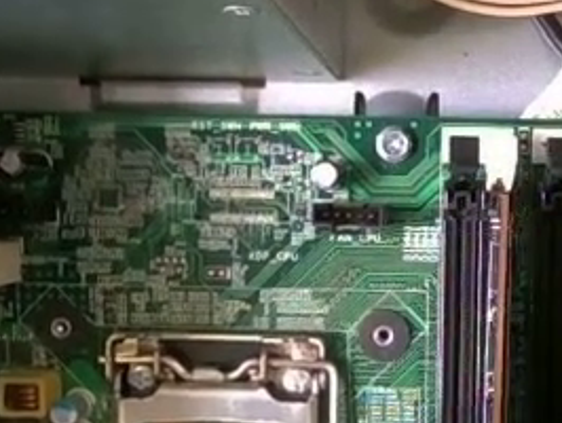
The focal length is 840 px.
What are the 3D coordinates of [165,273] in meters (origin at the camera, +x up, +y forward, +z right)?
(-0.014, 0.198, -0.026)

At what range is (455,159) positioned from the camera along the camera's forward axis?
6.74 inches

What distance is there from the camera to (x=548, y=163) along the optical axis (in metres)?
0.169

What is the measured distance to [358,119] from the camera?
0.190 meters

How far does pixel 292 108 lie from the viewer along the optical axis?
19.9cm

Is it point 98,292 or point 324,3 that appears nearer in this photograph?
point 324,3

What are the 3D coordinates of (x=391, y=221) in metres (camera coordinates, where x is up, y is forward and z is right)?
(-0.002, 0.188, 0.025)

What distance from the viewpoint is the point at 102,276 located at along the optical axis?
20.1 centimetres

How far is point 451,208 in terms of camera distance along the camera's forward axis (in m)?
0.163

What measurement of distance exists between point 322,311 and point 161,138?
0.054 meters

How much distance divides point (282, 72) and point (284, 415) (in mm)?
77

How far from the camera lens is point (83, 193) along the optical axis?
0.202m

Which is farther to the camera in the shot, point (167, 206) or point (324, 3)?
point (167, 206)

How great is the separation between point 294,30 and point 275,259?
0.066 meters

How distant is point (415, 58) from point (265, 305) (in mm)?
67

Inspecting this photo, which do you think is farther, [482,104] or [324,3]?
[482,104]

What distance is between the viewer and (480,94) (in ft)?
0.632

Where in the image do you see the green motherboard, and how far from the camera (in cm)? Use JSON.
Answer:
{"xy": [258, 214], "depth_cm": 19.4}
